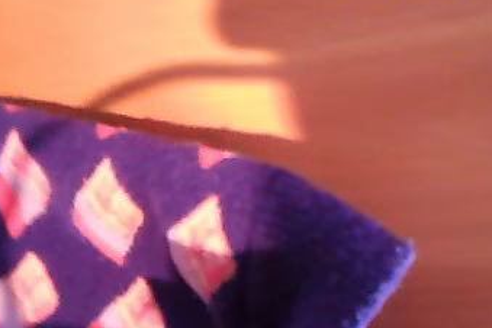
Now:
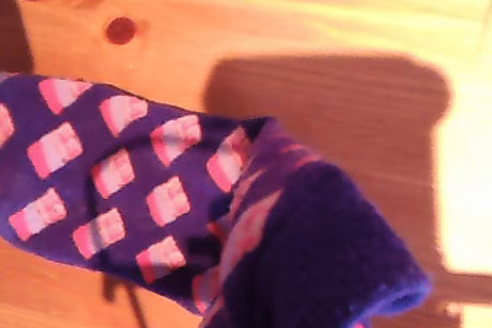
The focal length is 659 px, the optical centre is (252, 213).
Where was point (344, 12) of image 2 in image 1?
out of view
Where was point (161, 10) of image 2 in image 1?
out of view
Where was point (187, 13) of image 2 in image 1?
out of view
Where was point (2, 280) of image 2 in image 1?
out of view
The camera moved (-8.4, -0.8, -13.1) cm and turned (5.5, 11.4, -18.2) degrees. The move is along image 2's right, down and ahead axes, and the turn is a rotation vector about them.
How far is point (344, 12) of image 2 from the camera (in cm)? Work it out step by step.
Match in image 1: out of view, so can't triangulate
Depth by eye ≈ 26.8 cm
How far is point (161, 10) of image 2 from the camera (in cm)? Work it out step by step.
Match in image 1: out of view, so can't triangulate
Depth by eye ≈ 28.6 cm
